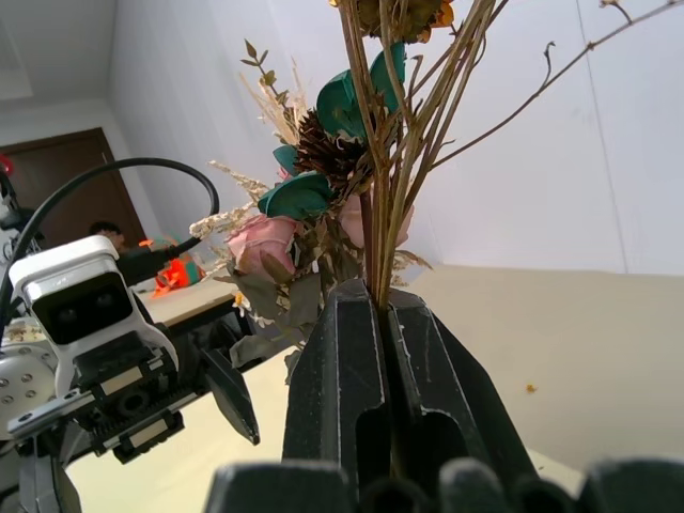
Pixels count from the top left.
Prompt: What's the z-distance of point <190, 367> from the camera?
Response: 22.9 centimetres.

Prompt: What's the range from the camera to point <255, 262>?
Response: 21.3 centimetres.

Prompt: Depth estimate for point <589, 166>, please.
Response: 62.4 centimetres.

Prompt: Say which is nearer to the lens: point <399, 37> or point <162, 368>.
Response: Point <399, 37>.

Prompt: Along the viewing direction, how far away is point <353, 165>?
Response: 10.3 centimetres.

